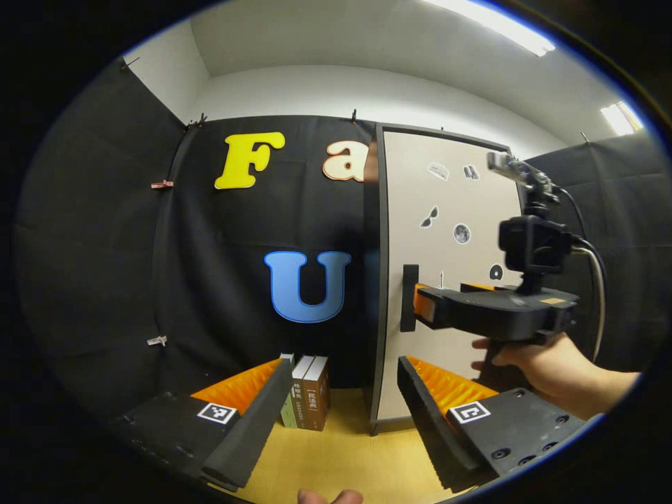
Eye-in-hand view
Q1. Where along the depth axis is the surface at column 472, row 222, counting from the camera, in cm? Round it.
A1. About 43 centimeters

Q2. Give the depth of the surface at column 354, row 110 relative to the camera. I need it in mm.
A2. About 939 millimeters

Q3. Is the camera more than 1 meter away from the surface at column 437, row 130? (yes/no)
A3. No

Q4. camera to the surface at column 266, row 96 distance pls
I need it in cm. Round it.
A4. About 89 centimeters

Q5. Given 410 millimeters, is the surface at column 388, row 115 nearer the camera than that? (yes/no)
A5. No

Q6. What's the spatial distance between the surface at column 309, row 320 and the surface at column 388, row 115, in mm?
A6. About 1181 millimeters

